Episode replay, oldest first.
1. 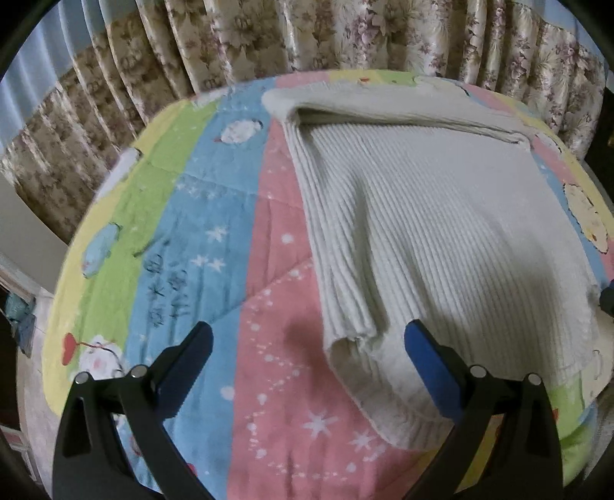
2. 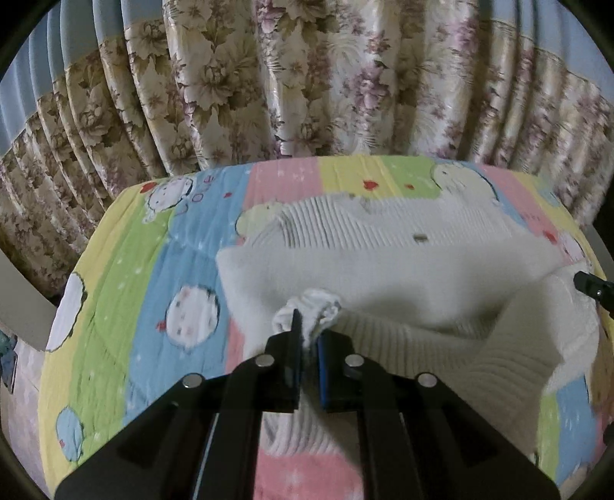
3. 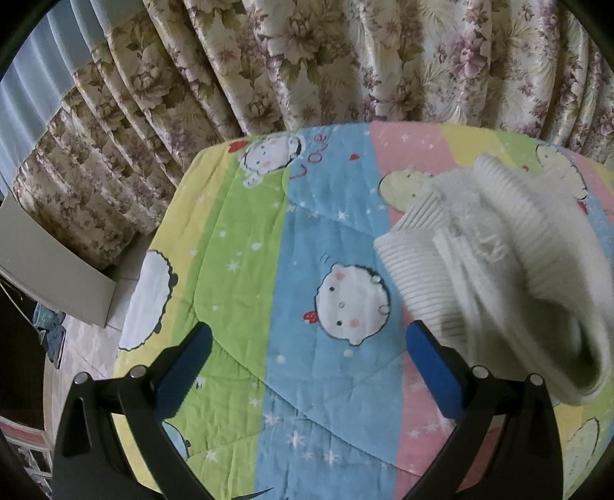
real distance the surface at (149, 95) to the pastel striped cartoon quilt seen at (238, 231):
48.8 centimeters
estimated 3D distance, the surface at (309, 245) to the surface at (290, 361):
11.3 centimeters
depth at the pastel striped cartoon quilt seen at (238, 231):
26.3 centimeters
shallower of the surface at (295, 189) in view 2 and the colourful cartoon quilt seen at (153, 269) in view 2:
the colourful cartoon quilt seen at (153, 269) in view 2
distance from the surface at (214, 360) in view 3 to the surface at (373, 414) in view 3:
14.5 centimeters
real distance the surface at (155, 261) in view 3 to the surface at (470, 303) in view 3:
34.0 centimeters
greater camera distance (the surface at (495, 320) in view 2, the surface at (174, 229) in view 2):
the surface at (174, 229) in view 2
